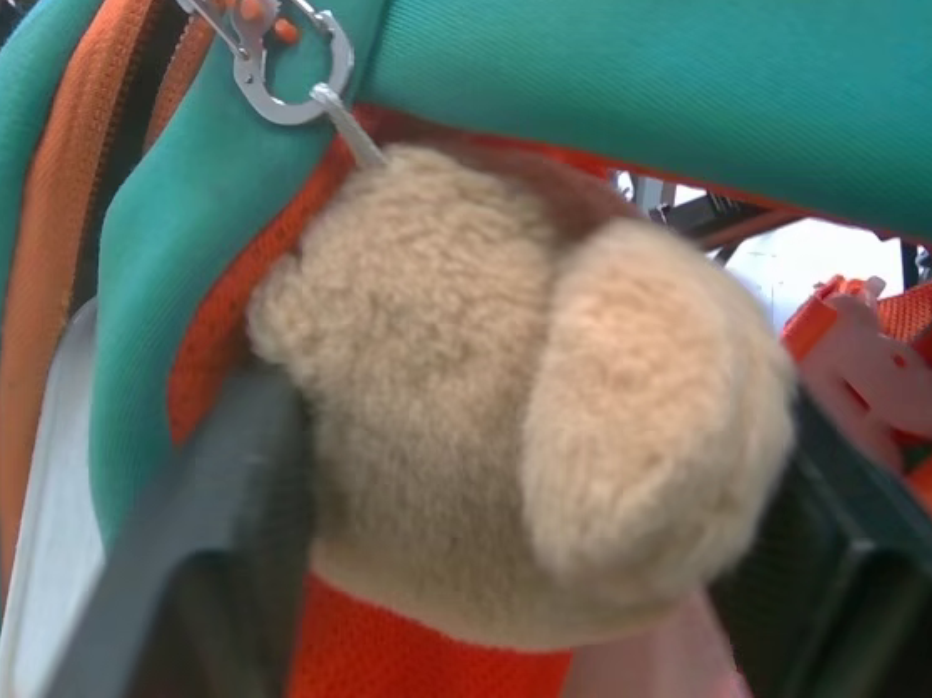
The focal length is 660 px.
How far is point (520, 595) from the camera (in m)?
0.075
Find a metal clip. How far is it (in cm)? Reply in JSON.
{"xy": [261, 27], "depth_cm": 8.3}
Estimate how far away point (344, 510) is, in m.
0.078
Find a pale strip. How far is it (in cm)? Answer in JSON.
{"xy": [50, 515], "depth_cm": 9.9}
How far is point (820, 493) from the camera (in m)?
0.062
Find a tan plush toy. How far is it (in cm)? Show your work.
Pixel: (528, 396)
Endpoints: (249, 325), (767, 503)
Size in the image = √((767 - 249)² + (503 - 325)²) = 548 px
True size ≈ 6.0 cm
Depth = focal length · true size / size in the image = 660 · 6.0 / 548 = 7.2 cm
